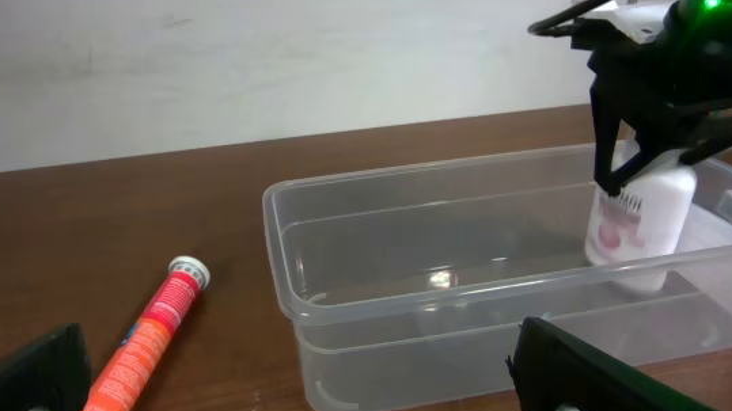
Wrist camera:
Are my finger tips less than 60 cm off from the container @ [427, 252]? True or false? True
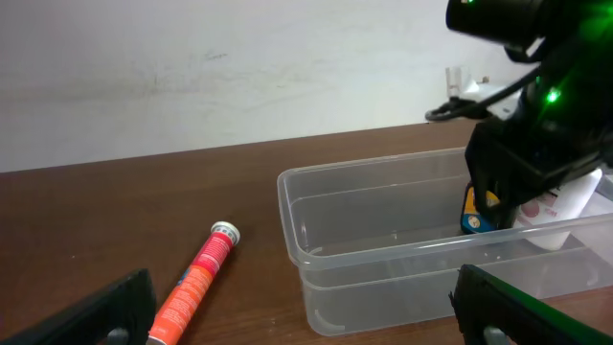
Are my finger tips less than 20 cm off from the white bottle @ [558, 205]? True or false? False
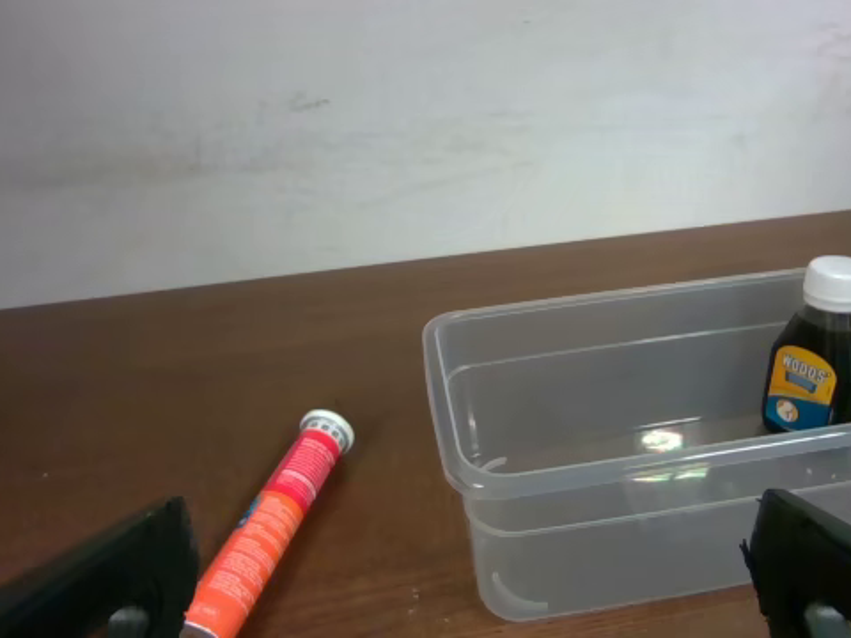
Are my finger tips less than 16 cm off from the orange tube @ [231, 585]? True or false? False
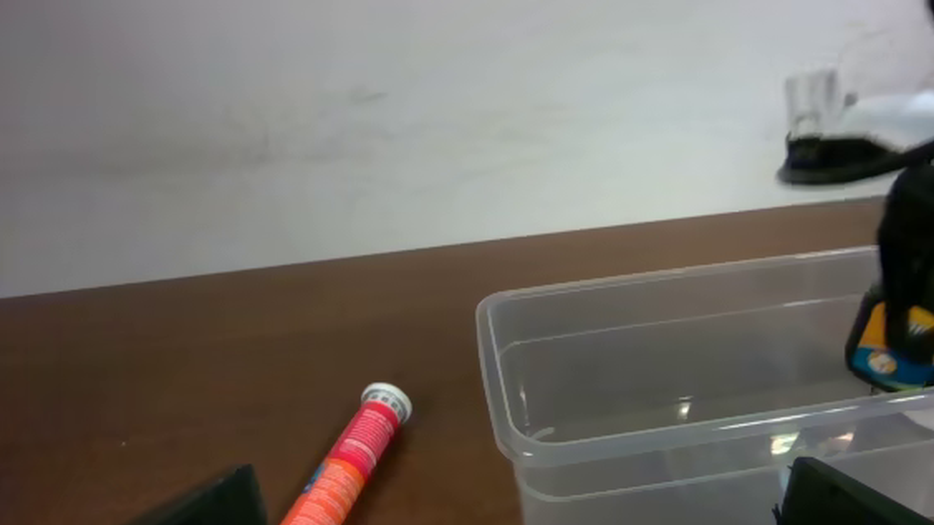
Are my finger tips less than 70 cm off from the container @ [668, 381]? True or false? True
